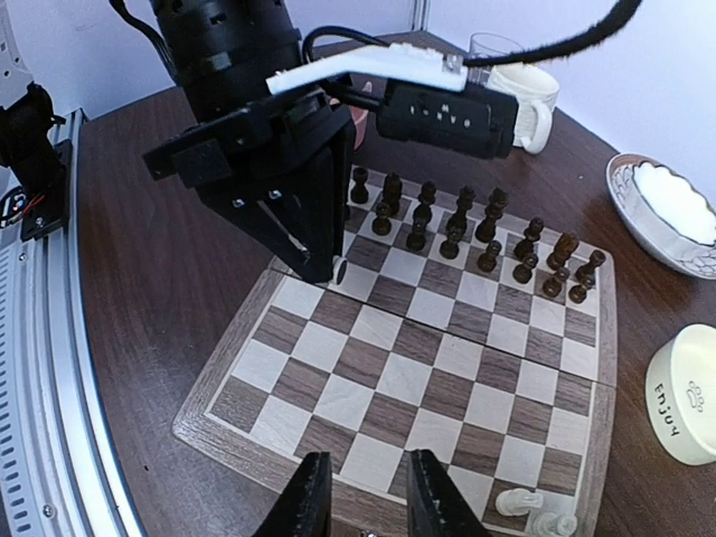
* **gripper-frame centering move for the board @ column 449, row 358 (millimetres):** right 57 and down 72
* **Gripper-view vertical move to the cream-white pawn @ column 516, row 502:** down
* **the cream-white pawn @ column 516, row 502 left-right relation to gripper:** right
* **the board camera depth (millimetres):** 251
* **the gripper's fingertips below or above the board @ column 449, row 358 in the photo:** below
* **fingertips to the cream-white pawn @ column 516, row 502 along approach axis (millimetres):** 41
